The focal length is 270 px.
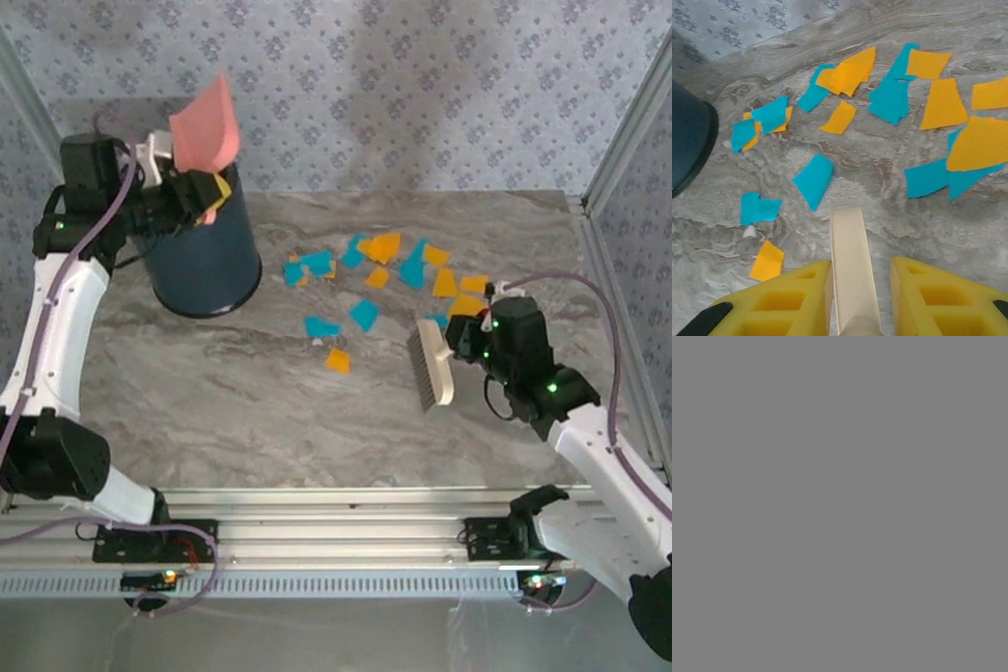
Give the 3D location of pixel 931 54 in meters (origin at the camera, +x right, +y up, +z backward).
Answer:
(0.128, 0.158, -0.370)

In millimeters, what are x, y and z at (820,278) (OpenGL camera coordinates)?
(-5, -31, -77)

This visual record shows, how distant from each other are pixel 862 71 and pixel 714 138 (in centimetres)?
28.8

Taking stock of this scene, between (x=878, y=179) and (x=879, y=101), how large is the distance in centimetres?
11.7

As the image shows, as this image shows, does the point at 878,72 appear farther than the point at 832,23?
No

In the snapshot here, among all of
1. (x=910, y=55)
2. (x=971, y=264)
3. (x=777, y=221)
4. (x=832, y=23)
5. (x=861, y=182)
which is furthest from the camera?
(x=832, y=23)

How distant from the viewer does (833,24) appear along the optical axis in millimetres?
505

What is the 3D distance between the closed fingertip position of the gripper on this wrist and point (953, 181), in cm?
22.0

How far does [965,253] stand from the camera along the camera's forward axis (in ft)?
0.813

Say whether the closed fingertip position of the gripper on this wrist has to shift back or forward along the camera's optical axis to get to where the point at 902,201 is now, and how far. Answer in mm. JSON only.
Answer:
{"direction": "forward", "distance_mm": 205}

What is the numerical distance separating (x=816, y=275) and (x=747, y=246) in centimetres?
31.7

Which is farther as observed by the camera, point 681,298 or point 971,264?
point 681,298

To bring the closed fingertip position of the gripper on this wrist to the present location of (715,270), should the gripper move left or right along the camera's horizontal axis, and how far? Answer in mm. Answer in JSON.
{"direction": "left", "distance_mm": 173}

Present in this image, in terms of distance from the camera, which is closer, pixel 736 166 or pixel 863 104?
pixel 863 104

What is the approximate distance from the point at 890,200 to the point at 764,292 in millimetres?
246

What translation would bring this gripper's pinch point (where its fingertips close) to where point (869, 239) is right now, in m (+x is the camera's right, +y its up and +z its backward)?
(0.024, -0.042, -0.203)

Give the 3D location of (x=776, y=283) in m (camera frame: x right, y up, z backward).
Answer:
(-0.017, -0.031, -0.074)

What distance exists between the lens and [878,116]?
36.1 cm

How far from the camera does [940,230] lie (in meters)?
0.267

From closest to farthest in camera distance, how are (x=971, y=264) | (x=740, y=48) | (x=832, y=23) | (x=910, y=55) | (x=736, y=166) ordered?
(x=971, y=264), (x=910, y=55), (x=736, y=166), (x=832, y=23), (x=740, y=48)

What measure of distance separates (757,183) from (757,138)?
84mm

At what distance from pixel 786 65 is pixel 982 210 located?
41.6cm

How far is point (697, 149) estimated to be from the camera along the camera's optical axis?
478 mm

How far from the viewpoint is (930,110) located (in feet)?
1.083

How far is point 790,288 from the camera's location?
0.072 metres

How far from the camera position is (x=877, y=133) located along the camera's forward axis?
1.159 feet

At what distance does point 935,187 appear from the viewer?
0.285 meters
